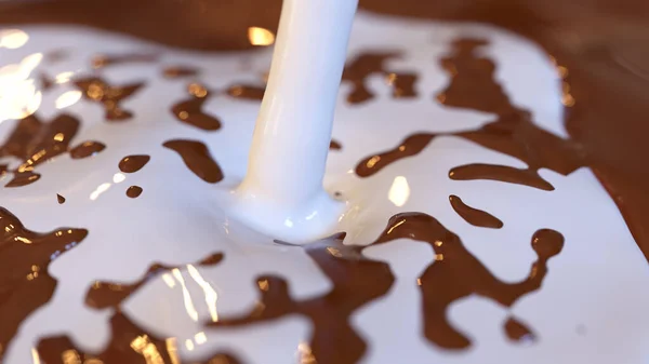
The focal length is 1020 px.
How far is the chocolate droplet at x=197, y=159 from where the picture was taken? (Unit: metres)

0.232 m

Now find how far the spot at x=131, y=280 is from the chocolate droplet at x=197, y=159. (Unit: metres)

0.044 m

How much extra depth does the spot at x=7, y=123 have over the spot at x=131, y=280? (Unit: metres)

0.052 m

